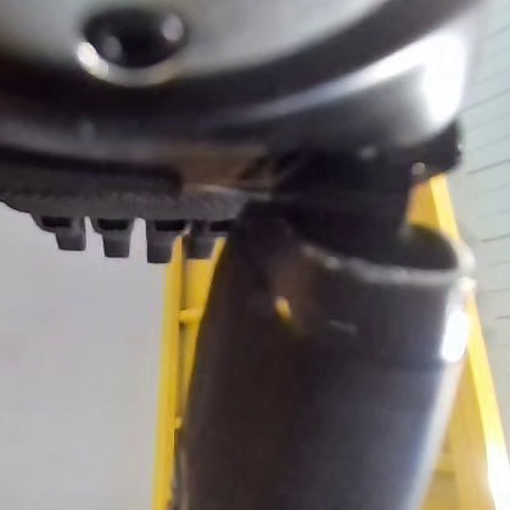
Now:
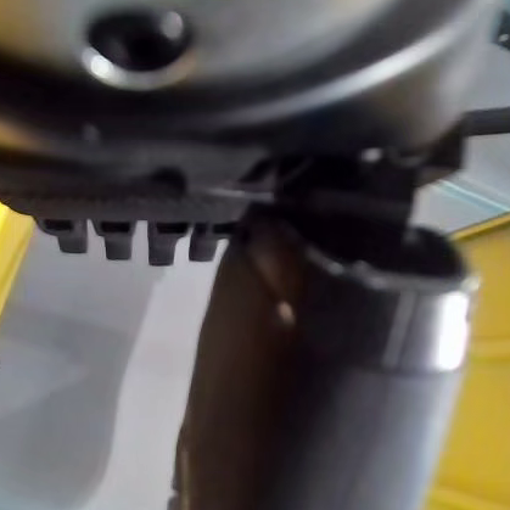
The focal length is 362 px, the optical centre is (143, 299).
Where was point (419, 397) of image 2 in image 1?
moved
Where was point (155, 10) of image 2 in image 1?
moved
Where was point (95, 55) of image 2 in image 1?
moved
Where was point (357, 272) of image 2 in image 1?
on the gripper
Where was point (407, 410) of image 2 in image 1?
moved
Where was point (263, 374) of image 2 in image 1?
on the gripper
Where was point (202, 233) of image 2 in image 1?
on the gripper
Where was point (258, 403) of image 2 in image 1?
on the gripper
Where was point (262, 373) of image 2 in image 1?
on the gripper
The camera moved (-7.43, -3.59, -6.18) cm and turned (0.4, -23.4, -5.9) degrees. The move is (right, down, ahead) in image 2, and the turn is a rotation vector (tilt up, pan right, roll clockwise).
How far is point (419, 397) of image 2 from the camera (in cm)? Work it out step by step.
Same point in image 1: it moved, so can't triangulate
Depth by eye ≈ 4.5 cm
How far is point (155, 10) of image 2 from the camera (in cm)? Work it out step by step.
Same point in image 1: it moved, so can't triangulate
Depth by eye ≈ 3.8 cm
